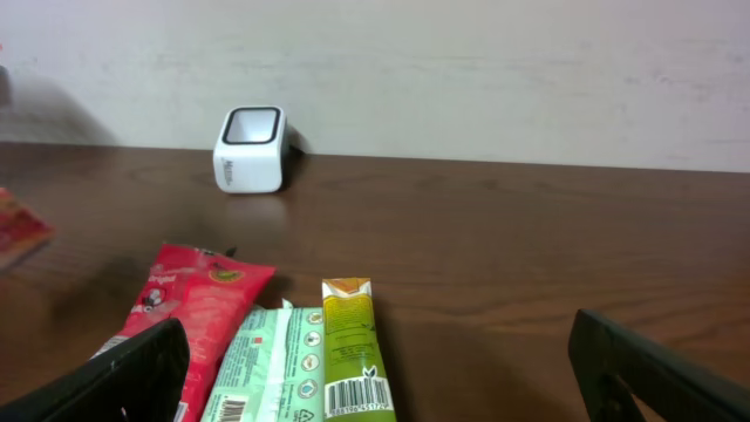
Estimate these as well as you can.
The camera is separated from the green packet located at column 358, row 400 by 0.198 m.
Compared with the fingertips, the green packet located at column 358, row 400 sits off to the side by 0.007 m to the left.
To line up on the green packet located at column 358, row 400, the camera view shows the gripper should go down.
